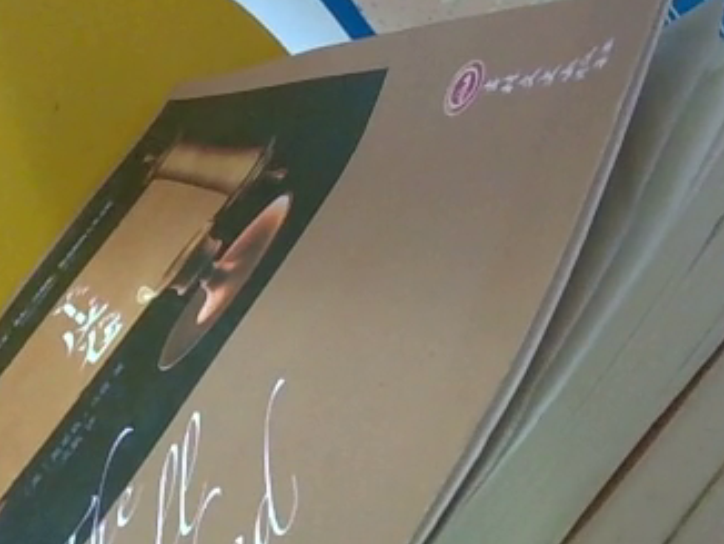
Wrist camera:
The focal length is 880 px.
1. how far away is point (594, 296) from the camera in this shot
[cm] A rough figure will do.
9 cm
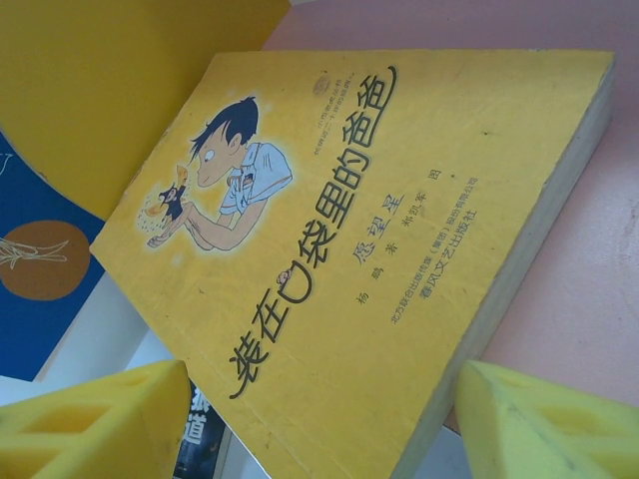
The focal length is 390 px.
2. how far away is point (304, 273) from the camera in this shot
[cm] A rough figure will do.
13 cm
